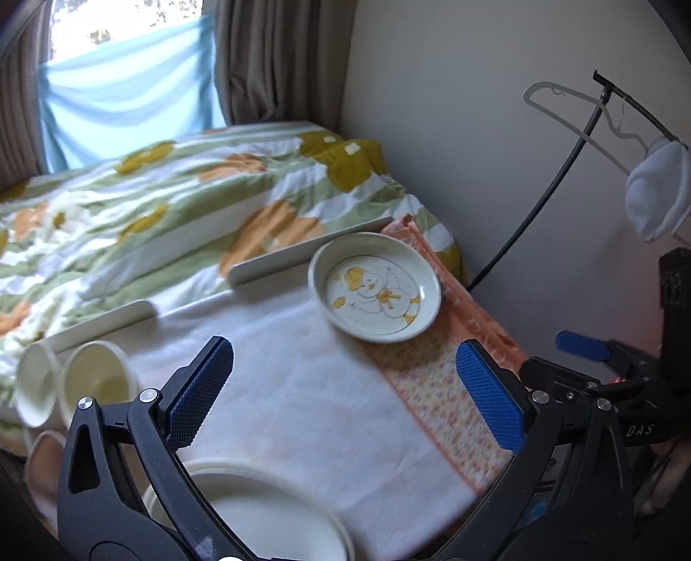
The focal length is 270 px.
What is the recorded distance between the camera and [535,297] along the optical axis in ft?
2.213

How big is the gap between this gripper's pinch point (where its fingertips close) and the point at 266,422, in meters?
0.177

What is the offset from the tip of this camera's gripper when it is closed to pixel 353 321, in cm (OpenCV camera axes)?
(1.0, 3.6, 19.1)

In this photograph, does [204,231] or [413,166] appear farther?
[413,166]

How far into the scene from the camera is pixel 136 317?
24.6cm

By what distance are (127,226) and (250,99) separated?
0.851 m

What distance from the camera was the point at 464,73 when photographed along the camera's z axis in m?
0.621

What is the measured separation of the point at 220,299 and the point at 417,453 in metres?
0.291

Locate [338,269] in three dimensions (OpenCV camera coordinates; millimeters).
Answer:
(-9, 8, 370)

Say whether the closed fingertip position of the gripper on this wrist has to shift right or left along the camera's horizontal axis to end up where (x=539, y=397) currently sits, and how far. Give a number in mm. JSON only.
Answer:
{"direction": "right", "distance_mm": 63}

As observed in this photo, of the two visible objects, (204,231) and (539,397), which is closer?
(539,397)

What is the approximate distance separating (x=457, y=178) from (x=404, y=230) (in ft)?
1.885

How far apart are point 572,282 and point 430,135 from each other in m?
0.682

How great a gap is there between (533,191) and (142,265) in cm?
101.7

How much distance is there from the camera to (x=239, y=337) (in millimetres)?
281

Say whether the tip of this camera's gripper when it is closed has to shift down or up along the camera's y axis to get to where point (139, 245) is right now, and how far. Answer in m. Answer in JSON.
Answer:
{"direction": "up", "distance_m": 0.077}

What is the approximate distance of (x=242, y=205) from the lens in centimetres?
63.6

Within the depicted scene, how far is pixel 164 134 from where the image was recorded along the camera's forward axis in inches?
39.29

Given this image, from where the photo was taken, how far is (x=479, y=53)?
53.8 centimetres

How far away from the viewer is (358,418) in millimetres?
245

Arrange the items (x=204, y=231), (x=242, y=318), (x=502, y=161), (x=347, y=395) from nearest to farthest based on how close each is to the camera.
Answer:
(x=347, y=395) < (x=242, y=318) < (x=204, y=231) < (x=502, y=161)

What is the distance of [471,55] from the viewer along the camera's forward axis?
0.566 metres

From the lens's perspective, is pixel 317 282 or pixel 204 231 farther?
pixel 204 231

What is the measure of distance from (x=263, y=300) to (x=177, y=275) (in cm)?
34.0

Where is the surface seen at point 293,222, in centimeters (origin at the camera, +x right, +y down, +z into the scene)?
(-13.5, -10.6, 67.5)

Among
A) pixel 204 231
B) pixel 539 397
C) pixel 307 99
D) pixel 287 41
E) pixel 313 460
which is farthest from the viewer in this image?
pixel 307 99

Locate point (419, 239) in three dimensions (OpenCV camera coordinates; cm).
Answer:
(10.7, -3.5, 37.2)
